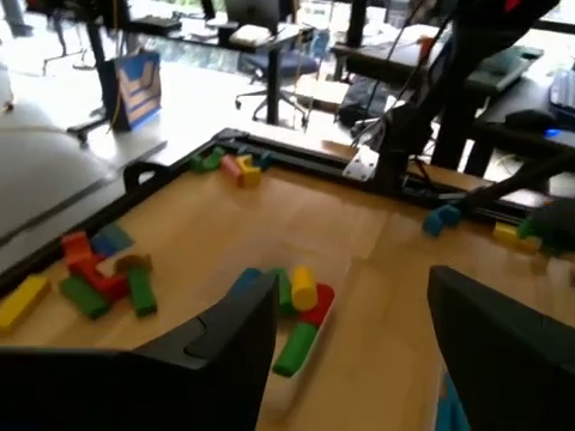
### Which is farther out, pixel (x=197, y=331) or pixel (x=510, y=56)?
The more distant is pixel (x=510, y=56).

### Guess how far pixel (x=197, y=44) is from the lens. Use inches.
Maybe 79.9 in.

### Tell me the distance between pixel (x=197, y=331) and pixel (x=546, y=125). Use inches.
About 40.1 in, straight-line.

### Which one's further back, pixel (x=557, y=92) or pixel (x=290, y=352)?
That's pixel (x=557, y=92).

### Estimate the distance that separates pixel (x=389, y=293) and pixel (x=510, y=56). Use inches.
Approximately 31.7 in.

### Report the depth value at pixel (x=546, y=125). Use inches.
Depth: 33.5 in.

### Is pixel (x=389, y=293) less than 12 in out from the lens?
No.

